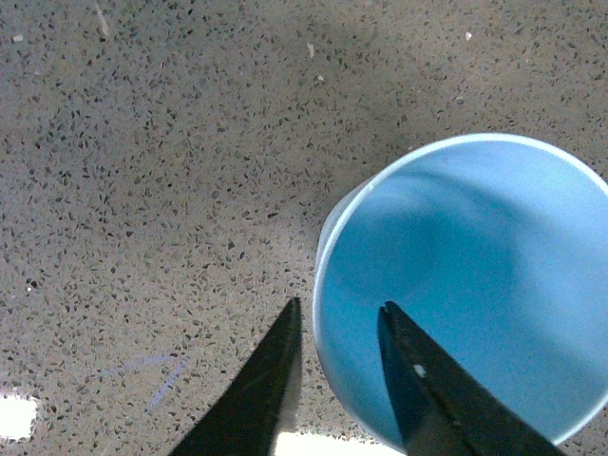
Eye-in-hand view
- sensor-to-spot at (190, 385) distance: 0.161 m.
- 3D dist the spot at (190, 385) to the spot at (259, 417): 0.114 m.
- the spot at (301, 101)–the spot at (76, 332) distance: 0.135 m.
- the spot at (76, 332) depth value: 0.154 m.
